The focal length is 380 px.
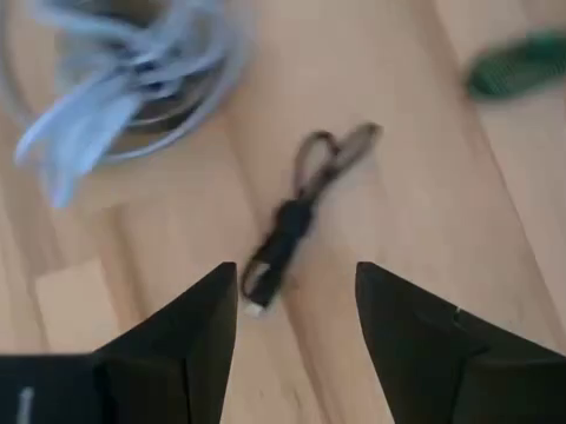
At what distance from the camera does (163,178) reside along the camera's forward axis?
0.217 metres

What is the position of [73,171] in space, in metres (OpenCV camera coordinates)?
(-0.112, -0.022, 0.199)

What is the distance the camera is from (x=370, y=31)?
8.89 inches

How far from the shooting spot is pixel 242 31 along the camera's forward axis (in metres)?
0.219

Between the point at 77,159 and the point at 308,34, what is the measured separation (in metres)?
0.148

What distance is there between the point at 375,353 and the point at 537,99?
0.658ft

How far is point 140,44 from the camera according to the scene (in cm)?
16.0

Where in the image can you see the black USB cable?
[290,218]

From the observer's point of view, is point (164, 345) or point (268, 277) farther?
point (268, 277)

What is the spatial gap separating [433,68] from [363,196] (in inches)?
3.33

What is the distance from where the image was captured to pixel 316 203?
0.214 metres

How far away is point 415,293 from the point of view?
0.085 m

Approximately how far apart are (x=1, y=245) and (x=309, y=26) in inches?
8.72

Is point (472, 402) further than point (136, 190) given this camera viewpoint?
No

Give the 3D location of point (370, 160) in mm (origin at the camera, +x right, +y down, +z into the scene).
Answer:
(49, -29, 218)

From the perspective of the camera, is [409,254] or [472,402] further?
[409,254]

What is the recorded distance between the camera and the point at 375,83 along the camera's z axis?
22.3cm

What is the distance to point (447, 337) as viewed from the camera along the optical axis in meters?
0.065
